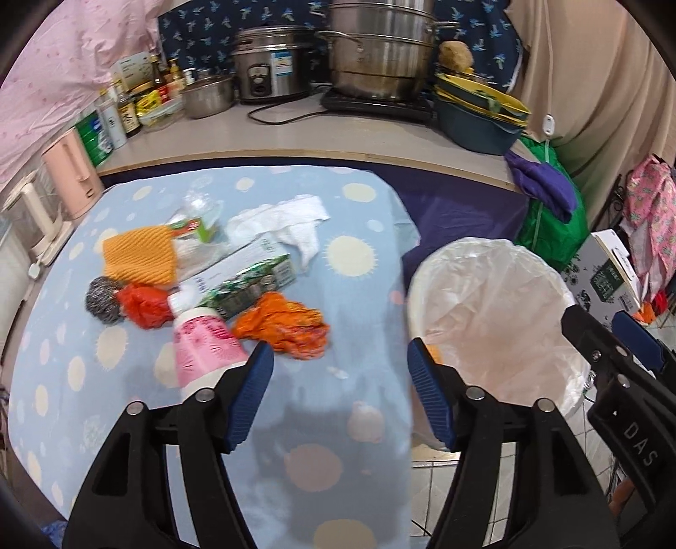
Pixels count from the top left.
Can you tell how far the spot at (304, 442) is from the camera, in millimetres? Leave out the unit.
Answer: 190
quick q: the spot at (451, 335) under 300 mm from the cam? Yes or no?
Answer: no
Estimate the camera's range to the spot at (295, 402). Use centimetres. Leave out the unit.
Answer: 21.2
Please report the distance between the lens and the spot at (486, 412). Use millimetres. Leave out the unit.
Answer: 62
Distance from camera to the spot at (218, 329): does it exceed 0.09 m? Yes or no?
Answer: yes
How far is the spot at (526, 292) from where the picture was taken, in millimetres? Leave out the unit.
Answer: 310
